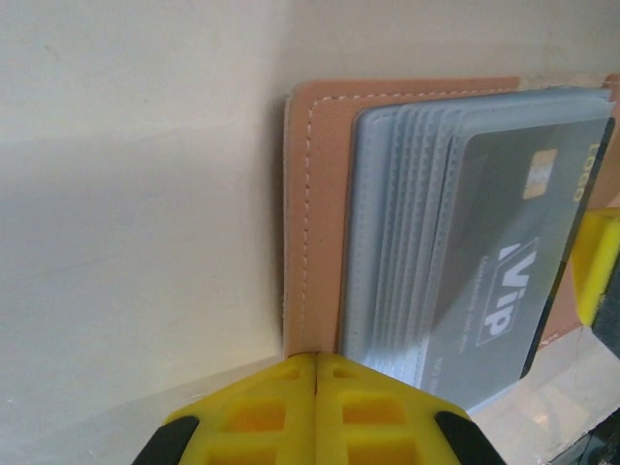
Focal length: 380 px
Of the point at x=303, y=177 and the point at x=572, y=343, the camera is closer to the point at x=303, y=177.
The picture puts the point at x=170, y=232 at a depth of 7 cm.
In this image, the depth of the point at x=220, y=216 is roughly 7 cm.
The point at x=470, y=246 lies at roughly 8 cm from the camera.
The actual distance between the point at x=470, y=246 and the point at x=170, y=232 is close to 6 cm.
